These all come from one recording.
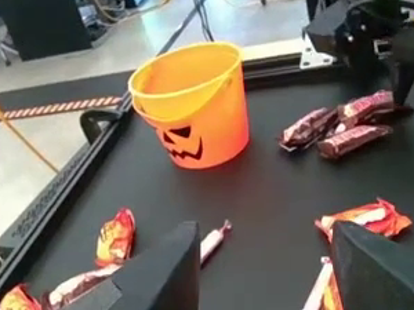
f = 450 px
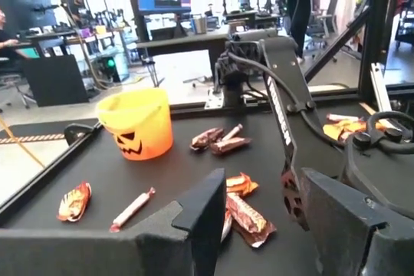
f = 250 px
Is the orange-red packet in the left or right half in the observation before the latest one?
Right.
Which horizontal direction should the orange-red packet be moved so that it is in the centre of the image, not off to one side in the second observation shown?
Right.
